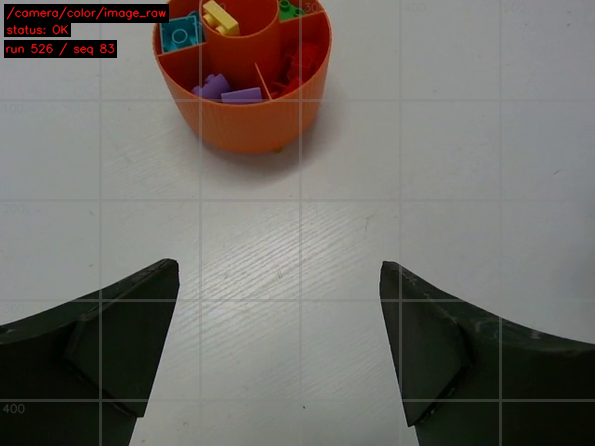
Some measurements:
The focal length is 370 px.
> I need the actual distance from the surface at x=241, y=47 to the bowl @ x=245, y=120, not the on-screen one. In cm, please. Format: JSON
{"value_cm": 5.5}
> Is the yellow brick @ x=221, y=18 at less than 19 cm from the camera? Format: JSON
{"value": false}
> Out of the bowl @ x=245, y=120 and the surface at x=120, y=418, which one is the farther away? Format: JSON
{"value": "bowl @ x=245, y=120"}
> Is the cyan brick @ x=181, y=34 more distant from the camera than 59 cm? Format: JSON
{"value": false}
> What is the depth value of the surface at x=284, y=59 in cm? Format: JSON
{"value_cm": 32.3}
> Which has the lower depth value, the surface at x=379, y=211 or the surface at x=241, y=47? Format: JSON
{"value": "surface at x=241, y=47"}
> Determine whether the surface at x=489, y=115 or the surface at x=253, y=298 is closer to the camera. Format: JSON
{"value": "surface at x=253, y=298"}
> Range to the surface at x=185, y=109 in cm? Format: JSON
{"value_cm": 30.3}
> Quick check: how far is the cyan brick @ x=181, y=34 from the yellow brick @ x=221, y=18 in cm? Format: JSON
{"value_cm": 5.8}
